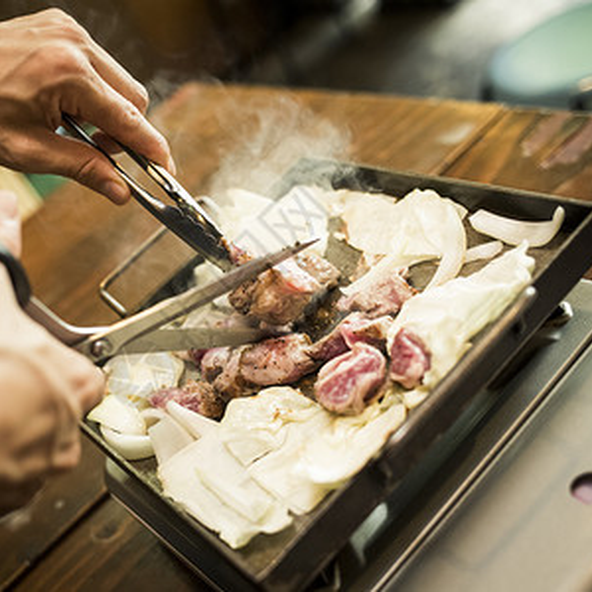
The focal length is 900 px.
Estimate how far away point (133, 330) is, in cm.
51.8
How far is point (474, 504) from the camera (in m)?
0.516
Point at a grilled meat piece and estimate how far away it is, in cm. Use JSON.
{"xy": [257, 366], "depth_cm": 56.7}
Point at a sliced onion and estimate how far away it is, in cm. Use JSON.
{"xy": [516, 227], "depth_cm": 56.8}
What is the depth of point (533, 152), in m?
0.742
